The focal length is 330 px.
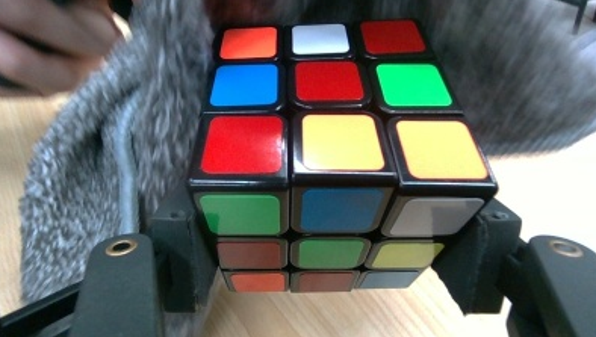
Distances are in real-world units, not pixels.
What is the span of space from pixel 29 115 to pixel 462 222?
319 millimetres

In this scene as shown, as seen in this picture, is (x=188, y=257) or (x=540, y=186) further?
(x=540, y=186)

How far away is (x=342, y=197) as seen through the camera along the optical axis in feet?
0.229

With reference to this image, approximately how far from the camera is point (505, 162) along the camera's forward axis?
287 millimetres

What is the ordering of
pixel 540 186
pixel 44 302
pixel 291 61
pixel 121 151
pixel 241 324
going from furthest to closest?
pixel 540 186
pixel 241 324
pixel 121 151
pixel 291 61
pixel 44 302

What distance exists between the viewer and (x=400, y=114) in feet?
0.252

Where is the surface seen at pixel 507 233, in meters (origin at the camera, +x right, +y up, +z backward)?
(0.046, -0.014, -0.073)

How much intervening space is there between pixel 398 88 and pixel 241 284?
7.5 cm

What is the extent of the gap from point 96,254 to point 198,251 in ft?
0.068

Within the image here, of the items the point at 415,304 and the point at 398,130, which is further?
the point at 415,304

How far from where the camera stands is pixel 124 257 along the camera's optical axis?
0.062 m

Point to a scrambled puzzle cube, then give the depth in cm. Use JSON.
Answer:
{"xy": [336, 141], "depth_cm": 7.2}

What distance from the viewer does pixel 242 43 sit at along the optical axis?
3.57 inches

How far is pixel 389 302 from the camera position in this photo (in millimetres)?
187

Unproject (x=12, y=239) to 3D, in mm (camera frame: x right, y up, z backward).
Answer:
(-165, -41, -186)

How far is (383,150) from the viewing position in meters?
0.071

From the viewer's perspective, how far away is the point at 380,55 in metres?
0.086

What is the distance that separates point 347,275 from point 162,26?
0.097 meters
